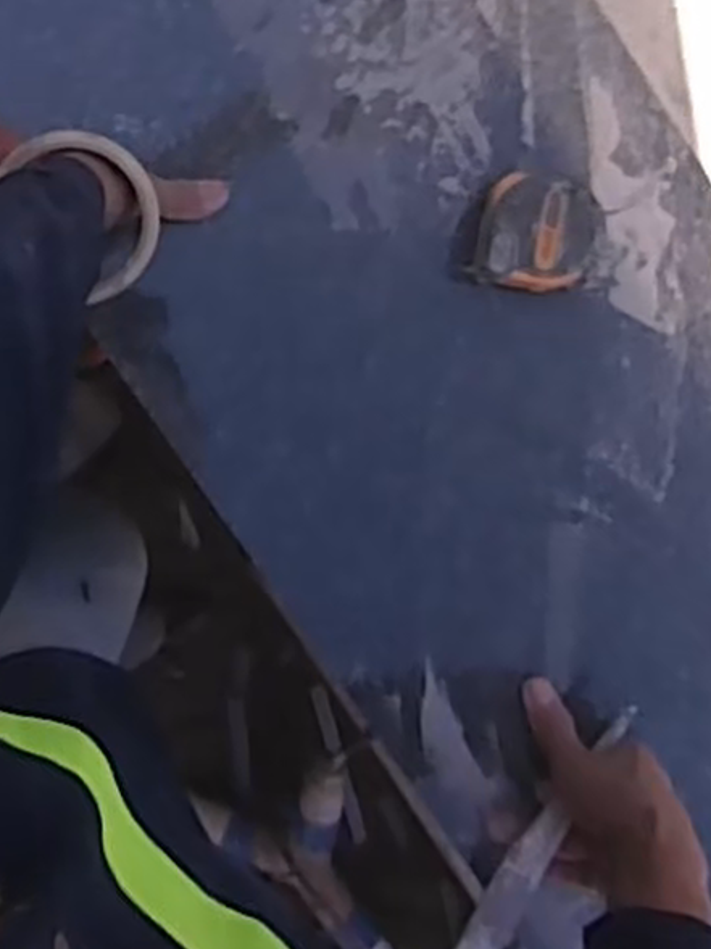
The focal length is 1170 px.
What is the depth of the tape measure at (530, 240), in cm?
70.4
